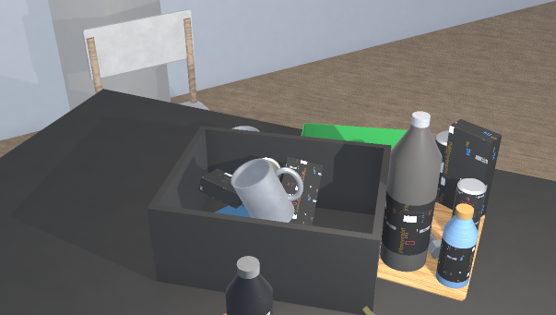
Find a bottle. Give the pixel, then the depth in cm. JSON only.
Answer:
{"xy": [410, 197], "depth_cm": 109.8}

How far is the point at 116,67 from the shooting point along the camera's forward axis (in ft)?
7.635

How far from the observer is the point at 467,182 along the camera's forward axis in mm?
1203

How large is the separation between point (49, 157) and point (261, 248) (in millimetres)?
740

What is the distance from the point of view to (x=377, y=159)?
125.9 centimetres

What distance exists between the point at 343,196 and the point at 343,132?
0.247 meters

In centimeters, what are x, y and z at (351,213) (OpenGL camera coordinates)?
(15.7, -12.0, -133.6)

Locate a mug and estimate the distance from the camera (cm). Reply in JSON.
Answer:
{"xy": [266, 191], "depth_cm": 106.2}

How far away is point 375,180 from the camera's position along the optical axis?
4.219 feet

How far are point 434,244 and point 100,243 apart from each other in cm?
66.4

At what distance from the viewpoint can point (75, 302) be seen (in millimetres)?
1122

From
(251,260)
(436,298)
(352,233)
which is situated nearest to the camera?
(251,260)

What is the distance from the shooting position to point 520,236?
4.206 ft

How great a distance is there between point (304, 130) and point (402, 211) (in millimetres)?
471

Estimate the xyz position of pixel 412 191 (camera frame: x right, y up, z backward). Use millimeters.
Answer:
(233, -59, -1091)

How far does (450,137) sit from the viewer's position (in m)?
1.281

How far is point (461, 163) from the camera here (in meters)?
1.286

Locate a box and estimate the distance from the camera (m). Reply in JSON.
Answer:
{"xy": [219, 187], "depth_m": 1.214}

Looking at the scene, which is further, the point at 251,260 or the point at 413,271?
the point at 413,271
